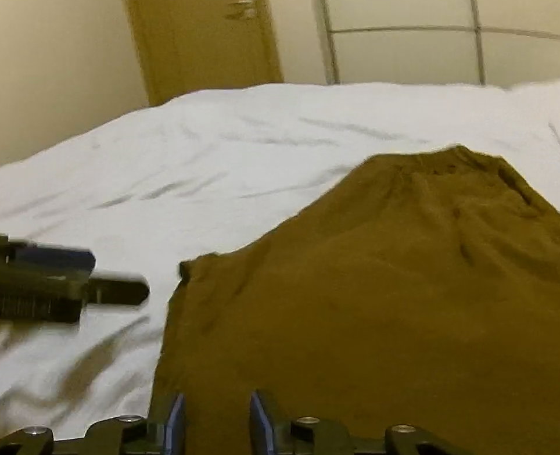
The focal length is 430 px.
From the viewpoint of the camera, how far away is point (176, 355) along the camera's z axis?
0.183 meters

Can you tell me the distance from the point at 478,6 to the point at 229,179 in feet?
6.649

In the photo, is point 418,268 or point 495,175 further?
point 495,175

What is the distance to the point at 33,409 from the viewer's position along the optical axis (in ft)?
0.610

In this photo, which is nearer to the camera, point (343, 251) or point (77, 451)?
point (77, 451)

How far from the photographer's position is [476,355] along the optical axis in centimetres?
17.5

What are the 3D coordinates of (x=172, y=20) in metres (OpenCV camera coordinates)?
(-0.588, -1.266, 2.346)

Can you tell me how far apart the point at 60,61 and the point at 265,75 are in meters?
1.106

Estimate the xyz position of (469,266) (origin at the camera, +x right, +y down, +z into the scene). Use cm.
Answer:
(11.6, 1.9, 24.8)

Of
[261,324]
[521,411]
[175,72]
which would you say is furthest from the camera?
[175,72]

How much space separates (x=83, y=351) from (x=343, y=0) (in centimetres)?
228.4

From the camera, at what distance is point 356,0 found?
80.06 inches

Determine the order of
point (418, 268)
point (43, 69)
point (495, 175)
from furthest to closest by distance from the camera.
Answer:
1. point (43, 69)
2. point (495, 175)
3. point (418, 268)

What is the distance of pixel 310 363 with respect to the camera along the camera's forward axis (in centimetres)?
17.4

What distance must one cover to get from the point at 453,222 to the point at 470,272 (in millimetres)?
75

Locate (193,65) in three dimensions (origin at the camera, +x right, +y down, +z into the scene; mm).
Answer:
(-482, -985, 2442)

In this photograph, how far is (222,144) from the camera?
26.47 inches

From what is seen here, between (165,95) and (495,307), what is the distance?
265.4 cm

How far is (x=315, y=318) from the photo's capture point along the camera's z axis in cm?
20.7

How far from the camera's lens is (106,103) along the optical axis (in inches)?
87.63

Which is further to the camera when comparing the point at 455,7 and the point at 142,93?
the point at 142,93

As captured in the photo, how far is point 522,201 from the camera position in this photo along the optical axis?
33.5 centimetres

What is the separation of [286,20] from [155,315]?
7.489 ft
